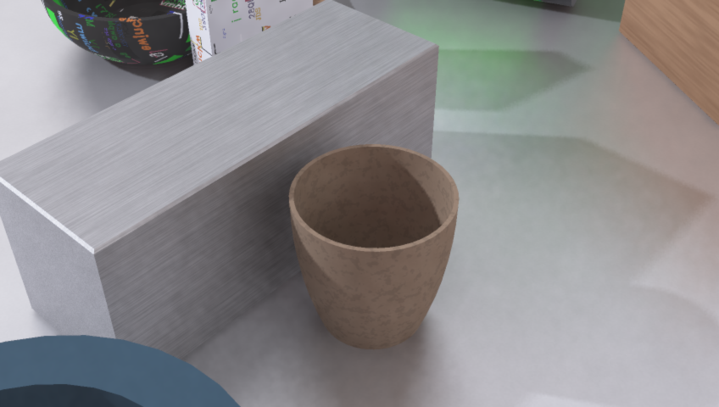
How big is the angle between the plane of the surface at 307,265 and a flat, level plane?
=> About 84°.
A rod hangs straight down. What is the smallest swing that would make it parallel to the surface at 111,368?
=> About 90°.
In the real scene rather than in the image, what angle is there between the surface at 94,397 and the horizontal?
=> About 90°.
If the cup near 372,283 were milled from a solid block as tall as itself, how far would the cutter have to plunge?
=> About 40 mm.
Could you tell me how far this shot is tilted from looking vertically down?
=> About 50°.
